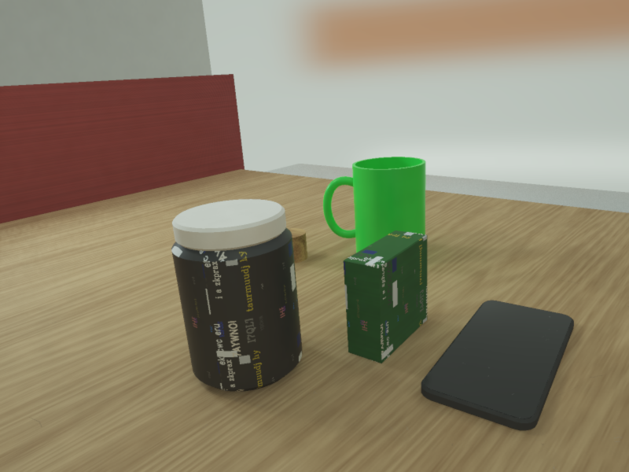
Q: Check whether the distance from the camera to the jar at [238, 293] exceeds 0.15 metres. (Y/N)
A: Y
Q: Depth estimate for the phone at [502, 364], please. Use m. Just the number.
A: 0.323
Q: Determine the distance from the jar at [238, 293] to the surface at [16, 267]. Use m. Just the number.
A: 0.458
